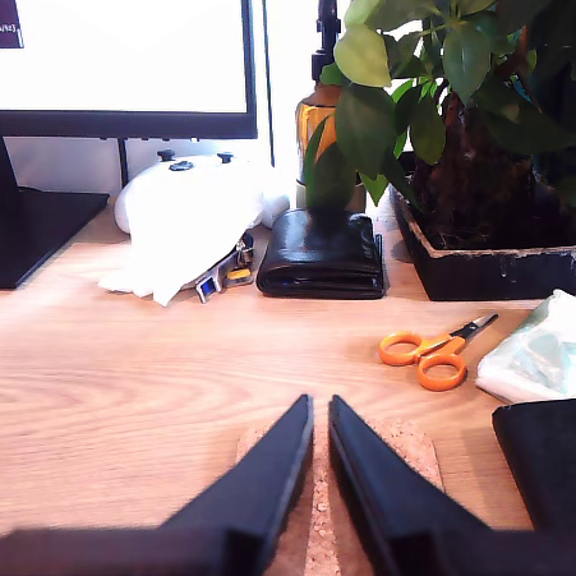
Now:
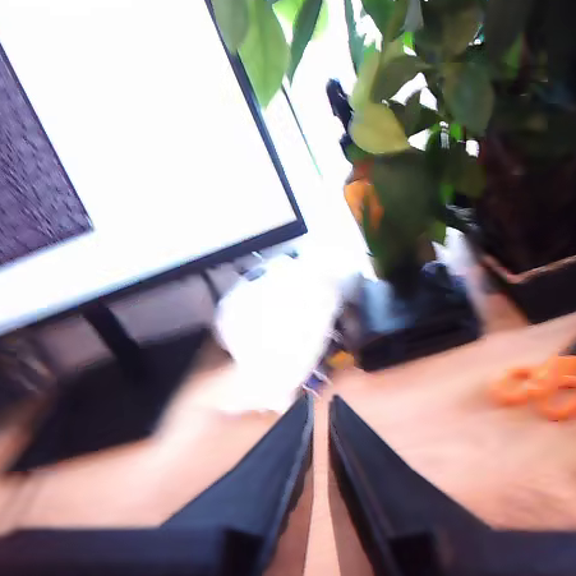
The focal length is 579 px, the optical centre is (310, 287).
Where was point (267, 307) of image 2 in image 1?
[184, 198]
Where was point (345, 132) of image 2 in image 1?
[322, 50]
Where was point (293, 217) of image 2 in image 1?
[243, 109]
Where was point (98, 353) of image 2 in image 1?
out of view
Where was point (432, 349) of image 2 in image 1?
[334, 293]
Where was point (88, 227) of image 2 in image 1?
[15, 42]
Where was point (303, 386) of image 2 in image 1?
[197, 288]
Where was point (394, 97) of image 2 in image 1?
[391, 31]
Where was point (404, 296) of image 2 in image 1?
[323, 236]
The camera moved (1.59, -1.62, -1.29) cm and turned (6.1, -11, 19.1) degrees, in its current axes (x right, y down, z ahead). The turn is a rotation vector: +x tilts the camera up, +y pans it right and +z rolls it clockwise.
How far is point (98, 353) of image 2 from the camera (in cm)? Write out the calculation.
In image 1: out of view, so can't triangulate
Depth by eye ~ 68.3 cm
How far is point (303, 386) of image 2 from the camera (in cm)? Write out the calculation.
In image 1: (197, 288)
Lens distortion: small
Corrected for the turn = (197, 288) rotated by (-6.1, 11, -19.1) degrees = (324, 367)
Disparity in x = 324 - 303 = 21 px
Pixels from centre = 324 - 310 = 14 px
Depth = (focal length * move right - pixels from centre * move ahead) / disparity = (579 * 1.59 - 14 * (-1.29)) / 21 = (920.61 - (-18.06)) / 21 = 938.67 / 21 = 44.7 cm
